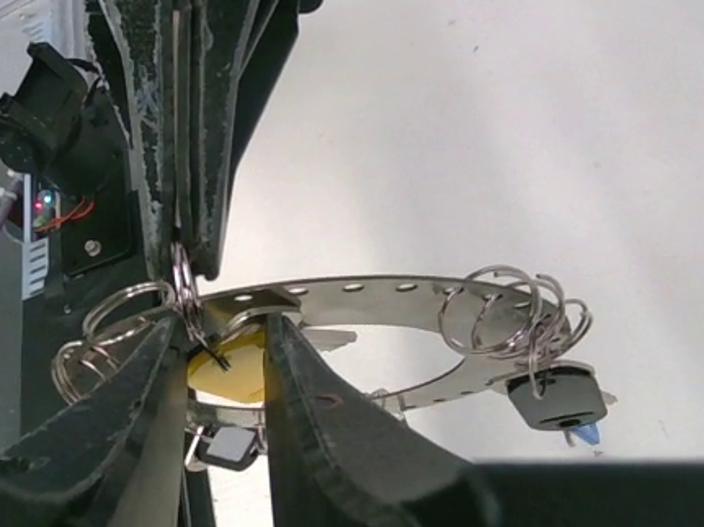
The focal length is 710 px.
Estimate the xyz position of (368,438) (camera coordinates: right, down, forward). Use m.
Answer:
(0.002, 0.020, 0.085)

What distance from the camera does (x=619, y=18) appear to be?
1.752ft

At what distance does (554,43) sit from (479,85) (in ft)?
0.196

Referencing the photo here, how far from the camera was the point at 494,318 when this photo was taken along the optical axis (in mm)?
203

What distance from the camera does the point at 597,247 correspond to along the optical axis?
468mm

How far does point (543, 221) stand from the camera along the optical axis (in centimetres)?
48.5

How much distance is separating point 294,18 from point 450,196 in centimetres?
34.4

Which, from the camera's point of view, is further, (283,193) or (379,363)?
(283,193)

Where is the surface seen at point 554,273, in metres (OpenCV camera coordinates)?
(0.124, 0.006, 0.469)

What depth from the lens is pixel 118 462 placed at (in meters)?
0.072

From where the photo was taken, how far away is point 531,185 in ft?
1.635

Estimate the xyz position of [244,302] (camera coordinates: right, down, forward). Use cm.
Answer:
(-2.5, 0.9, 15.8)

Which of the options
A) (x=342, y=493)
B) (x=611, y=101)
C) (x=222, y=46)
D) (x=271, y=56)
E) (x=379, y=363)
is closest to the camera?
(x=342, y=493)

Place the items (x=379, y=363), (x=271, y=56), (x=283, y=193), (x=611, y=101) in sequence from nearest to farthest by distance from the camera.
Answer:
1. (x=271, y=56)
2. (x=379, y=363)
3. (x=611, y=101)
4. (x=283, y=193)

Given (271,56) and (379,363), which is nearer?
(271,56)

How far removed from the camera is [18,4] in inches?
30.37

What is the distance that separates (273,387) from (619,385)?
0.355 meters

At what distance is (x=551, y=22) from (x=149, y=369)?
517 mm

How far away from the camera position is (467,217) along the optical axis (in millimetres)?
501

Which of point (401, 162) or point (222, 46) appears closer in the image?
point (222, 46)

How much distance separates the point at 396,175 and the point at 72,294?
0.931 feet

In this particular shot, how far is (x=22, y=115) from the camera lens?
0.501m

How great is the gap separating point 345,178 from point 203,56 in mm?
419
